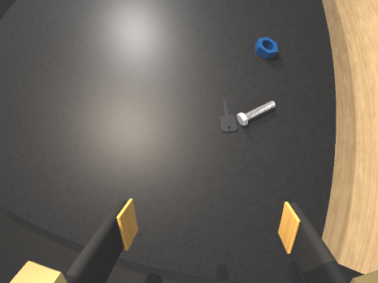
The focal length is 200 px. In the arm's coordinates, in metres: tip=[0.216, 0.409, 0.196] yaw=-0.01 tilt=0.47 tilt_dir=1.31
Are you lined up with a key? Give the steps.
Key: at (227, 120)
Spot straight below the gripper: (192, 200)
Error right in the picture ~ 0.052 m
Error up in the picture ~ 0.125 m
Picture right, in the arm's axes = (cos(yaw), sin(yaw)) = (cos(-0.01), sin(-0.01)) = (1.000, -0.010)
Picture up, in the arm's axes = (-sin(yaw), cos(yaw)) = (0.010, 1.000)
Move = error right * picture right + error up * picture up = 0.052 * (1.000, -0.010) + 0.125 * (0.010, 1.000) = (0.053, 0.124) m
New position = tip + move = (0.216, 0.409) + (0.053, 0.124) = (0.269, 0.533) m
Distance to move = sqrt(0.053**2 + 0.124**2) = 0.135 m
Lined up (within 0.02 m)? 0.135 >= 0.02, so no
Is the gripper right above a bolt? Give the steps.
Bolt: at (254, 113)
Spot straight below the gripper: (192, 200)
Error right in the picture ~ 0.093 m
Error up in the picture ~ 0.137 m
Picture right, in the arm's axes = (cos(yaw), sin(yaw)) = (cos(-0.01), sin(-0.01)) = (1.000, -0.010)
Picture up, in the arm's axes = (-sin(yaw), cos(yaw)) = (0.010, 1.000)
Move = error right * picture right + error up * picture up = 0.093 * (1.000, -0.010) + 0.137 * (0.010, 1.000) = (0.094, 0.136) m
New position = tip + move = (0.216, 0.409) + (0.094, 0.136) = (0.310, 0.545) m
Distance to move = sqrt(0.094**2 + 0.136**2) = 0.165 m
Lined up (within 0.02 m)? 0.165 >= 0.02, so no
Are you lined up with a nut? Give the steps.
Nut: at (267, 45)
Spot straight below the gripper: (192, 200)
Error right in the picture ~ 0.135 m
Error up in the picture ~ 0.294 m
Picture right, in the arm's axes = (cos(yaw), sin(yaw)) = (cos(-0.01), sin(-0.01)) = (1.000, -0.010)
Picture up, in the arm's axes = (-sin(yaw), cos(yaw)) = (0.010, 1.000)
Move = error right * picture right + error up * picture up = 0.135 * (1.000, -0.010) + 0.294 * (0.010, 1.000) = (0.138, 0.293) m
New position = tip + move = (0.216, 0.409) + (0.138, 0.293) = (0.354, 0.702) m
Distance to move = sqrt(0.138**2 + 0.293**2) = 0.324 m
Lined up (within 0.02 m)? 0.324 >= 0.02, so no
